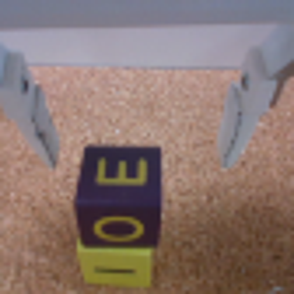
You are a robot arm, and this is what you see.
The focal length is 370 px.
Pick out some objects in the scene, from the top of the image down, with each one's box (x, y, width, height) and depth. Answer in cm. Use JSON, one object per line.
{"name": "dark purple letter block", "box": [77, 147, 84, 101], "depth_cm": 15.3}
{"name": "yellow letter block", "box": [77, 242, 77, 45], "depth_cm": 17.8}

